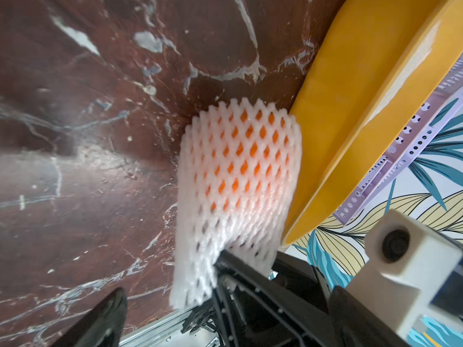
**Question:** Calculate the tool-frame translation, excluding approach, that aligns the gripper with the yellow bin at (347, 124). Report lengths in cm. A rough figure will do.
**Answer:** 9 cm to the right; 5 cm up.

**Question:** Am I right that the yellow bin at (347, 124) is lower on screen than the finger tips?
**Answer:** No.

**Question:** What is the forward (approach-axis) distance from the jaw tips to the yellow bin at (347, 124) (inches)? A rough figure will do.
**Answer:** 3 in.

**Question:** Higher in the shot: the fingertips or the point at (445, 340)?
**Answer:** The fingertips.

